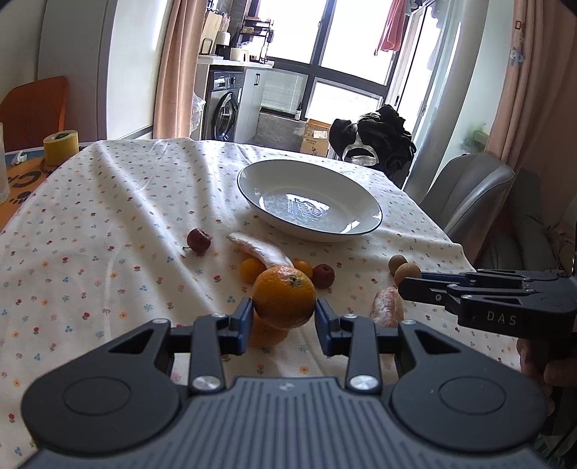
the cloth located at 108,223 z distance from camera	27.5 cm
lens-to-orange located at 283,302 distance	13.7 cm
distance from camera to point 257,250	25.5 cm
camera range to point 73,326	16.7 cm
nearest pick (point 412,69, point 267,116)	Point 412,69
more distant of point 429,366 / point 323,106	Point 323,106
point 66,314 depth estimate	17.3 cm
